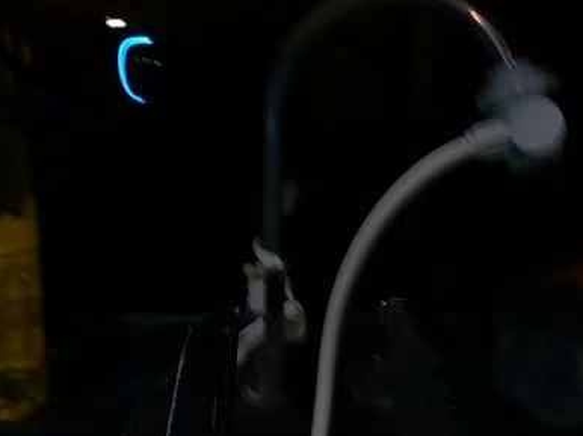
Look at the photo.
**Question:** Estimate the camera's range to the faucet located at column 274, row 153. Answer in a sentence.
**Answer:** Looking through the camera, the faucet located at column 274, row 153 is about 42.9 centimetres away.

**Question:** How far off is the point at column 317, row 35 from whoever took this picture? Answer in a sentence.
**Answer:** The point at column 317, row 35 is at a depth of 41.8 centimetres.

**Question:** Let me know the depth of the point at column 150, row 435. Answer in a sentence.
**Answer:** The point at column 150, row 435 lies at roughly 7.2 centimetres from the camera.

